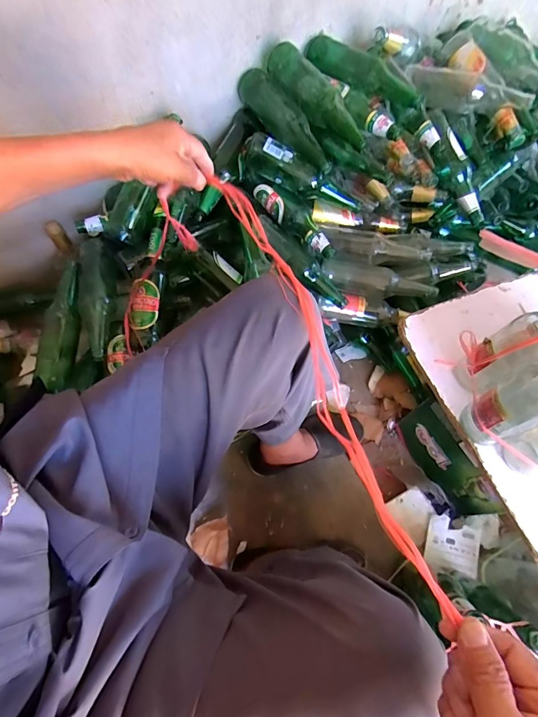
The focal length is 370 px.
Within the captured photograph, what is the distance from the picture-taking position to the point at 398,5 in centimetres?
78.9

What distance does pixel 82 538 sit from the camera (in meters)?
0.329

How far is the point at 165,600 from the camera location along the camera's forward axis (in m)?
0.356

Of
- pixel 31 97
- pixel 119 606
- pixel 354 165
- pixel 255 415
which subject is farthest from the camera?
pixel 354 165

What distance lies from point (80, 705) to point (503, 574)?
0.692m

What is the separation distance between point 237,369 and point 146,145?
270mm

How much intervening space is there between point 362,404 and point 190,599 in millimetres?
590

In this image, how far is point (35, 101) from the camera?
0.624 metres

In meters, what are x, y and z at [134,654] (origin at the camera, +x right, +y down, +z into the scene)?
(-0.119, 0.261, 0.326)

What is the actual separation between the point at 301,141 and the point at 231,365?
50.8cm

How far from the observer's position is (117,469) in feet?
1.297

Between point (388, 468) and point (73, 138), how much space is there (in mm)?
782

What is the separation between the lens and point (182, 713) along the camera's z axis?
0.305m

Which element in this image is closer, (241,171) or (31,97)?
(31,97)

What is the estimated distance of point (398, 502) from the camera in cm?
75.1

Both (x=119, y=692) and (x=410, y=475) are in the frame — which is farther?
(x=410, y=475)

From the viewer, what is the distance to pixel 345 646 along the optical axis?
0.297 m

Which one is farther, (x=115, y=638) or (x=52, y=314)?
(x=52, y=314)

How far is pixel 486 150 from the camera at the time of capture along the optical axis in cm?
87.4

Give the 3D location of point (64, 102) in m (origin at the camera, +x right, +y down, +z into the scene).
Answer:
(-0.357, -0.447, 0.644)

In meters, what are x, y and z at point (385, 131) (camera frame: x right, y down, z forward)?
(0.219, -0.426, 0.693)

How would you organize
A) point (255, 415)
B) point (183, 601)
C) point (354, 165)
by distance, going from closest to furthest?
point (183, 601) → point (255, 415) → point (354, 165)

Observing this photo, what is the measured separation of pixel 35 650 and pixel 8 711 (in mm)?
31
